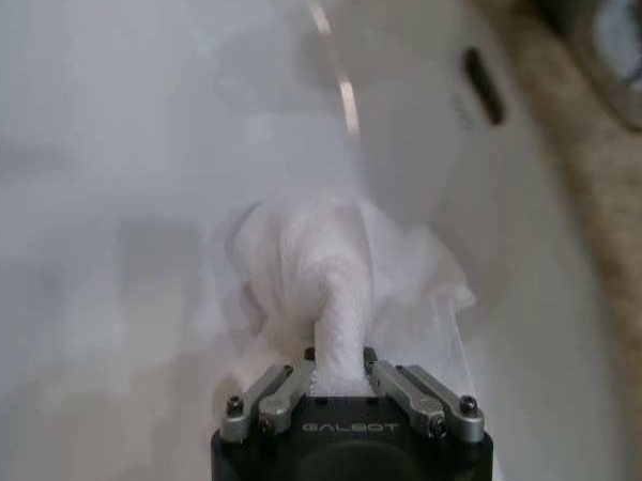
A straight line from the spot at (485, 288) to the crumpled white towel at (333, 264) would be 0.133 m long.
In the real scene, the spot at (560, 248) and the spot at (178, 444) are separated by 0.262 m, point to point.
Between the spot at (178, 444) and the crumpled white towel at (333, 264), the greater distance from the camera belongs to the spot at (178, 444).
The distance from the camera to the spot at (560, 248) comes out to 0.204 m.
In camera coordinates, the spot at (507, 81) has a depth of 0.231 m.
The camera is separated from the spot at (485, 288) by 0.255 m.
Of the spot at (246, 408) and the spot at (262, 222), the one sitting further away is the spot at (262, 222).
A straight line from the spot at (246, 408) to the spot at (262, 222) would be 0.107 m long.
